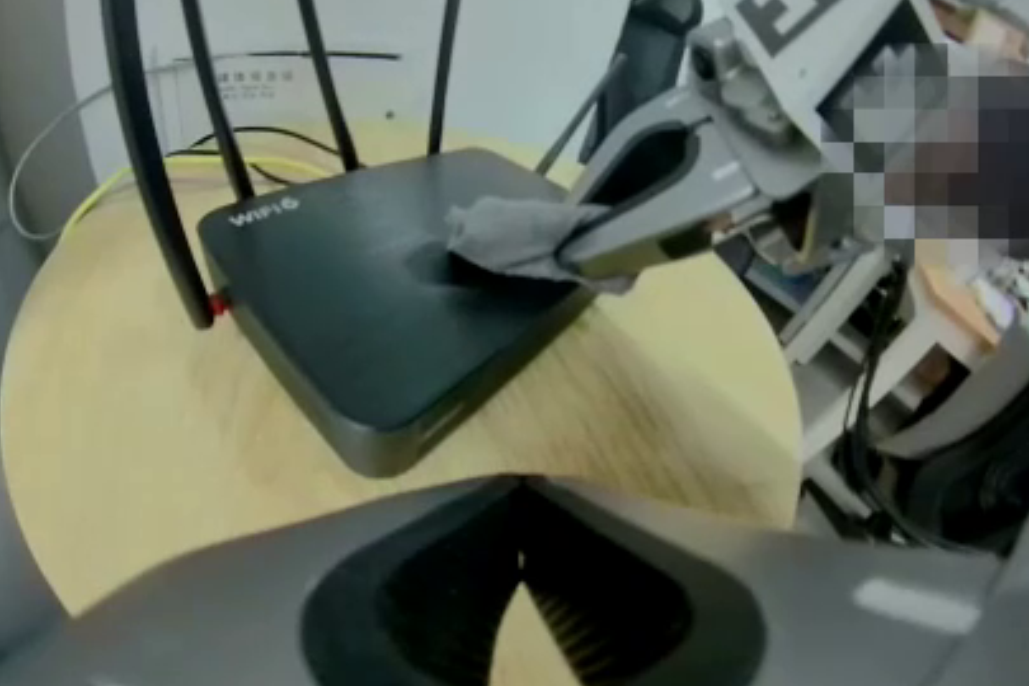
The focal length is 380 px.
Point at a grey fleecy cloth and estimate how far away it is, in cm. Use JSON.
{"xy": [504, 235], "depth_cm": 17.7}
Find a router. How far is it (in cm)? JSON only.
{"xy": [382, 334], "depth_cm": 14.6}
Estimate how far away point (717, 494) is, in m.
0.17
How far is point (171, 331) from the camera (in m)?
0.16
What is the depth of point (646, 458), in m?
0.18
